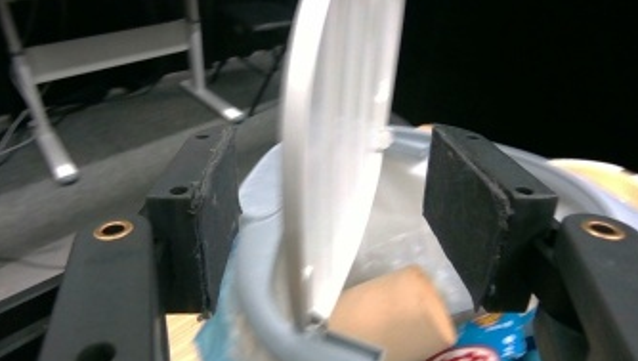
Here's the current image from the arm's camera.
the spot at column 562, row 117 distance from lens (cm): 102
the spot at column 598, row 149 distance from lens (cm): 96
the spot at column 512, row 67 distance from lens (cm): 111
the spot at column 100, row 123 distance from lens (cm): 190
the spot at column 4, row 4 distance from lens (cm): 142
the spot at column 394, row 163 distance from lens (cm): 27
